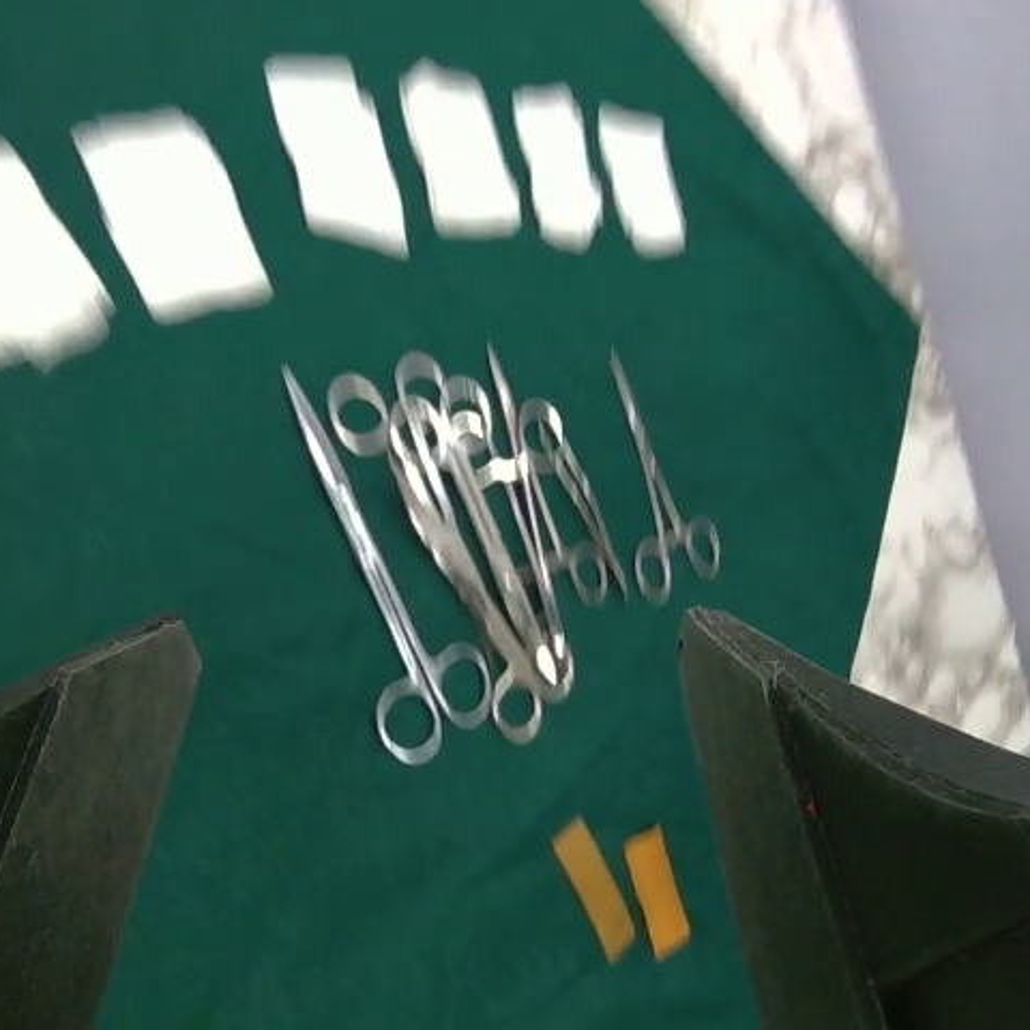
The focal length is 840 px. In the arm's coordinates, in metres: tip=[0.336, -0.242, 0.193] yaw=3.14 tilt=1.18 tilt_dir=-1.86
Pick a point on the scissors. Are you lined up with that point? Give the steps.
Scissors: pixel (674, 531)
Going straight down, the gripper lands at: (164, 671)
Offset right in the picture ≈ 0.257 m
Offset up in the picture ≈ 0.077 m
Picture right, in the arm's axes = (cos(yaw), sin(yaw)) = (cos(3.14), sin(3.14)) = (-1.000, 0.002)
Picture up, in the arm's axes = (-sin(yaw), cos(yaw)) = (-0.002, -1.000)
Move = offset right × picture right + offset up × picture up = 0.257 × (-1.000, 0.002) + 0.077 × (-0.002, -1.000) = (-0.257, -0.076) m
New position = tip + move = (0.336, -0.242) + (-0.257, -0.076) = (0.079, -0.318) m
Length of the move = √((-0.257)² + (-0.076)²) = 0.268 m
Lined up (within 0.02 m)? 0.268 ≥ 0.02, so no
